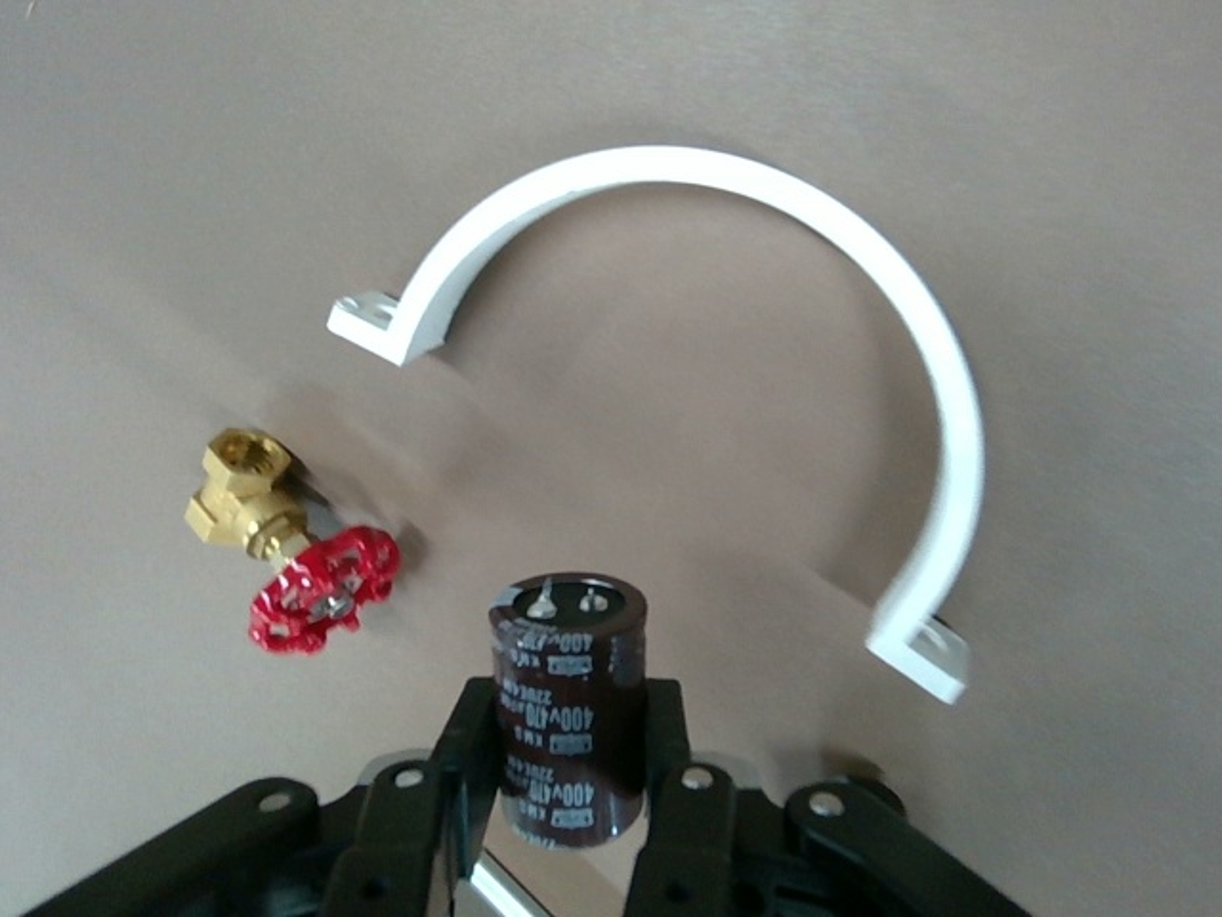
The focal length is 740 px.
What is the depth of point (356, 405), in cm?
24.4
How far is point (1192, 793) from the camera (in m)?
0.206
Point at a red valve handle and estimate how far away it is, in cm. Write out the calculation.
Location: (346, 572)
Edges: (271, 650), (384, 531)
Span in pixels = sqrt((384 - 271)^2 + (650 - 531)^2) = 164 px
Physical span: about 5.1 cm
Distance from the camera = focal length * physical span / span in pixels = 740 * 5.1 / 164 = 23.0 cm
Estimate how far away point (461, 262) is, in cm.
19.5
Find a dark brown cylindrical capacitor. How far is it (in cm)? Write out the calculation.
Location: (566, 629)
Edges: (568, 574), (568, 847)
Span in pixels = 847 - 574 = 273 px
Physical span: about 5.1 cm
Distance from the camera = focal length * physical span / span in pixels = 740 * 5.1 / 273 = 13.8 cm
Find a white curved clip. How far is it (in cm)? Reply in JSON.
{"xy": [405, 329], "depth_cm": 20.1}
